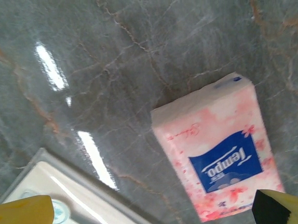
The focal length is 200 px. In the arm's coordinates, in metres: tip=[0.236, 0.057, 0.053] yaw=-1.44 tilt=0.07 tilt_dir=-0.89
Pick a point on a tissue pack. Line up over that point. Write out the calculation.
Tissue pack: at (217, 148)
Where the gripper would land: (148, 150)
Offset right in the image: about 0.034 m
Offset up in the image: about 0.018 m
Image right, in the arm's axes = (cos(yaw), sin(yaw)) = (cos(-1.44), sin(-1.44)) = (0.130, -0.991)
Image up, in the arm's axes = (-sin(yaw), cos(yaw)) = (0.991, 0.130)
Move = offset right * image right + offset up * image up = 0.034 * (0.130, -0.991) + 0.018 * (0.991, 0.130) = (0.022, -0.031) m
Target = tip + move = (0.236, 0.057) + (0.022, -0.031) = (0.258, 0.026) m
Distance to move = sqrt(0.022^2 + (-0.031)^2) = 0.038 m
Lined up to begin with (within 0.02 m)? 0.038 >= 0.02, so no
